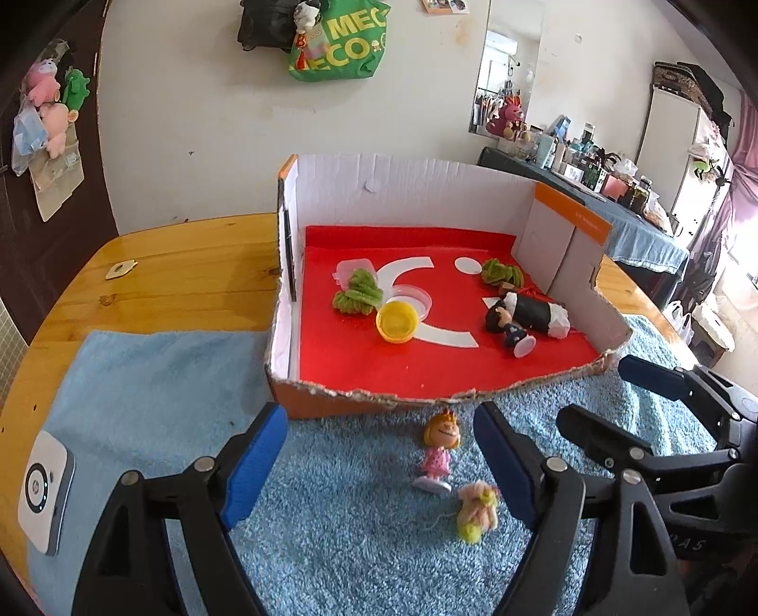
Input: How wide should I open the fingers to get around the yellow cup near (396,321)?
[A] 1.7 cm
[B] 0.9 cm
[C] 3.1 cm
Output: [C]
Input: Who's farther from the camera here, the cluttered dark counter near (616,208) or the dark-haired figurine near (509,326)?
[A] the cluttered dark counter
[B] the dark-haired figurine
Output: [A]
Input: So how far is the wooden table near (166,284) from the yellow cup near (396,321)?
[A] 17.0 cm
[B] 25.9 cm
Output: [B]
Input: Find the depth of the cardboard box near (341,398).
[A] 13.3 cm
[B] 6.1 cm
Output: [A]
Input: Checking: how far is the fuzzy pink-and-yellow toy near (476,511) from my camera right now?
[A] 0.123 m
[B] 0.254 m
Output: [A]
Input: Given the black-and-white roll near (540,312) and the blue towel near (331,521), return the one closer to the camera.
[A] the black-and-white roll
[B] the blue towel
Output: [B]
